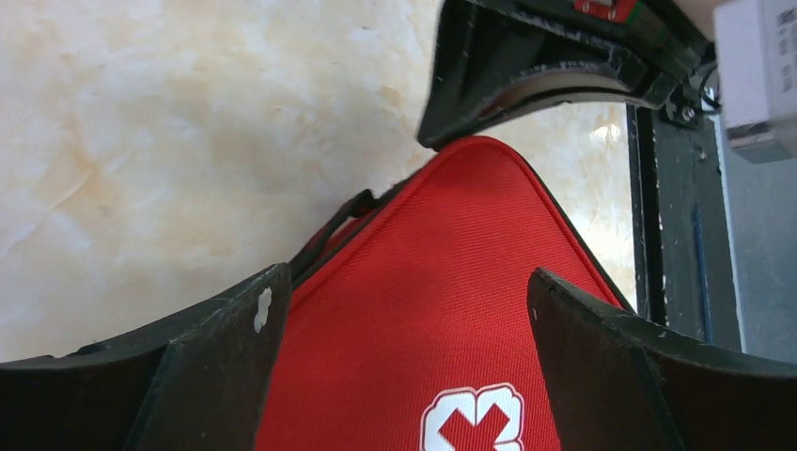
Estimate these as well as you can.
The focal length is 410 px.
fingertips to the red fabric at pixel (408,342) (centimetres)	5
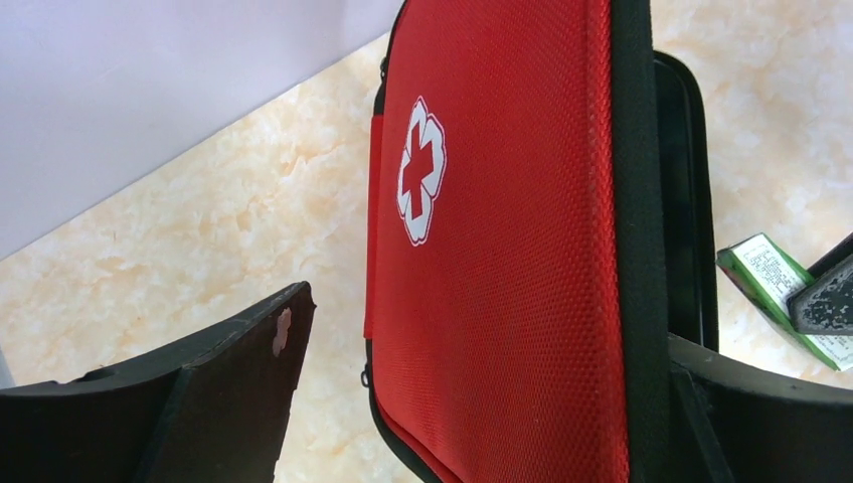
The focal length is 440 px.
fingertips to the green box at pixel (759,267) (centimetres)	14
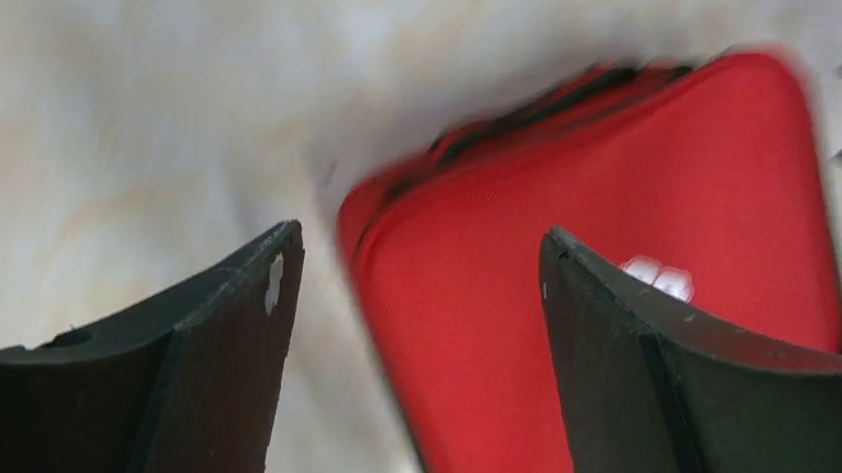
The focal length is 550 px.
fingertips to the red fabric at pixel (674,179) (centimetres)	18
